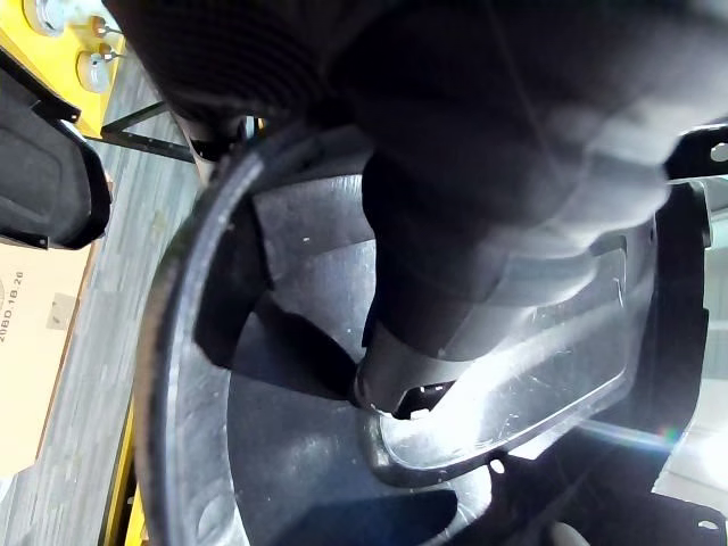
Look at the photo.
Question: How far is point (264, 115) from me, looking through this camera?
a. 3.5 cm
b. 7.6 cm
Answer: b

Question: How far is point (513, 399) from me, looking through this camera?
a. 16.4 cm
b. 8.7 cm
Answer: a

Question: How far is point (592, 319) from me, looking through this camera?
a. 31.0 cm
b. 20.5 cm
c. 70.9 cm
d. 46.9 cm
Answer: b

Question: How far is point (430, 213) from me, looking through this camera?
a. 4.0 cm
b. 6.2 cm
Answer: b

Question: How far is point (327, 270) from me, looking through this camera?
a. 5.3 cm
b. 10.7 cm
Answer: b

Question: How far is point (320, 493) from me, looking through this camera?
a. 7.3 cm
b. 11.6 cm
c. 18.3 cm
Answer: b

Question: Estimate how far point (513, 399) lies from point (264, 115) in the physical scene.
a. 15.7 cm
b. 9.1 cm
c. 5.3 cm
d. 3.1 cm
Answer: a

